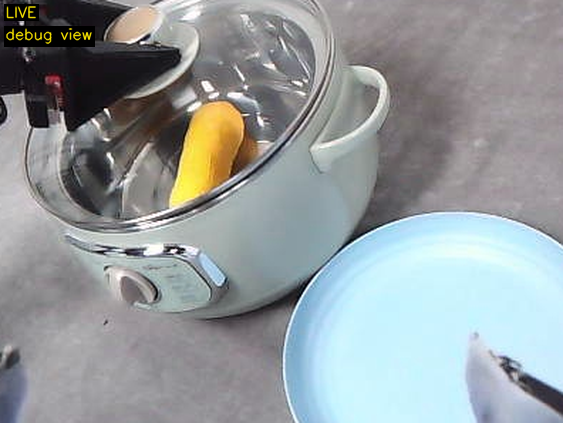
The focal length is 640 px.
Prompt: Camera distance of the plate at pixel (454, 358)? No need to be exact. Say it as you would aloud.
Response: Sixteen inches.

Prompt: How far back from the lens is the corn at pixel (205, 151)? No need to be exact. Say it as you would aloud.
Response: Nineteen inches.

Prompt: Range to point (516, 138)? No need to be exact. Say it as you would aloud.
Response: Twenty inches.

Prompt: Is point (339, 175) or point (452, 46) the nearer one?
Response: Point (339, 175).

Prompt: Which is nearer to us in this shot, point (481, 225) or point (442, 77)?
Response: Point (481, 225).

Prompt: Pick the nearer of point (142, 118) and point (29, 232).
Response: Point (142, 118).

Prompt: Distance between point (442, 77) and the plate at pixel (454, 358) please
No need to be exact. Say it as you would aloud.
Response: Ten inches.

